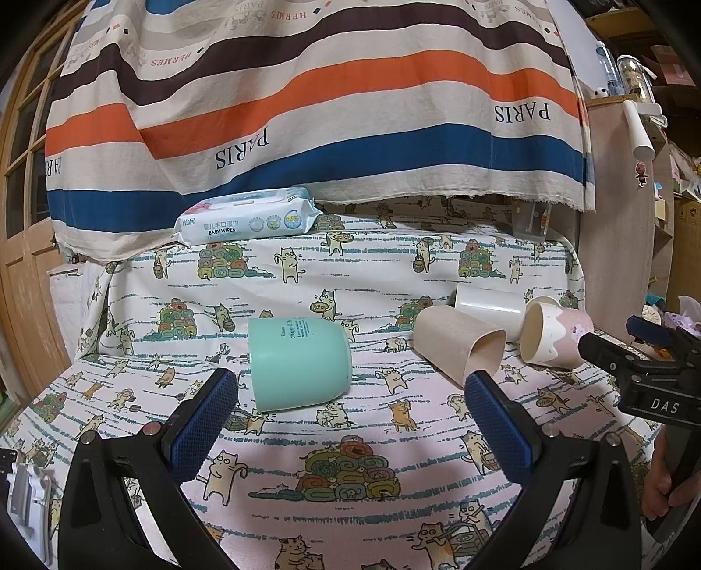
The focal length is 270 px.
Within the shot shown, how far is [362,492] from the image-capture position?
156 mm

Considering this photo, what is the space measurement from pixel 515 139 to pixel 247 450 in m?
0.60

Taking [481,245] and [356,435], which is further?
[481,245]

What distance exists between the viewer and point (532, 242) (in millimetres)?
427

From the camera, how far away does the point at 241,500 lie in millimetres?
139

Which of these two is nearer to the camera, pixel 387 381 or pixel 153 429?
pixel 153 429

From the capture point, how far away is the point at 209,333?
37.3cm

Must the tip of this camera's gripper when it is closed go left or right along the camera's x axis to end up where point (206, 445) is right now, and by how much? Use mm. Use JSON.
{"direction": "left", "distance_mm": 51}

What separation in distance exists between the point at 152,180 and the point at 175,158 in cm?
5.5

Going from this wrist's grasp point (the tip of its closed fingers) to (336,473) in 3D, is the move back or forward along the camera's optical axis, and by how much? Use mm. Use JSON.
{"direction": "forward", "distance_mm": 43}

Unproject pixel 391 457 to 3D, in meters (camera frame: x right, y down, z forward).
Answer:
(0.034, 0.134, 0.188)

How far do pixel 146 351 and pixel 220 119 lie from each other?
1.328ft

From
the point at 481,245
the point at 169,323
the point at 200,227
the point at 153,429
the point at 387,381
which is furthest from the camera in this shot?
the point at 481,245

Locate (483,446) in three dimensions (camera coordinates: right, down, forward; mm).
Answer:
(117, 134, 187)

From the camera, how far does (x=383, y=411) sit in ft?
0.80

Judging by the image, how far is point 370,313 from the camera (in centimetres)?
41.4

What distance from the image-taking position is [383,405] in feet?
0.83

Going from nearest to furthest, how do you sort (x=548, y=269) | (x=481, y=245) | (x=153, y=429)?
1. (x=153, y=429)
2. (x=481, y=245)
3. (x=548, y=269)

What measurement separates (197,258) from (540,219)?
0.58m

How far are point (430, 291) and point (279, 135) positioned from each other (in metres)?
0.35

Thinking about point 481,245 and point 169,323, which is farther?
point 481,245

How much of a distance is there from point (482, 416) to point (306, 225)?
0.33 meters

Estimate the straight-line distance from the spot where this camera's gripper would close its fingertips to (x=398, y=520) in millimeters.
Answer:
122

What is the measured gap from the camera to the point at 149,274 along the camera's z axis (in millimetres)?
329

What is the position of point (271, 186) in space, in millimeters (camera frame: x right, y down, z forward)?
(-133, -181, 422)

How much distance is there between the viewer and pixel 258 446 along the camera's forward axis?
7.62 inches

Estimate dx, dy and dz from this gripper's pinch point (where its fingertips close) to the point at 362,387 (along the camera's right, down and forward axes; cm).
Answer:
(1.5, 6.8, 15.1)
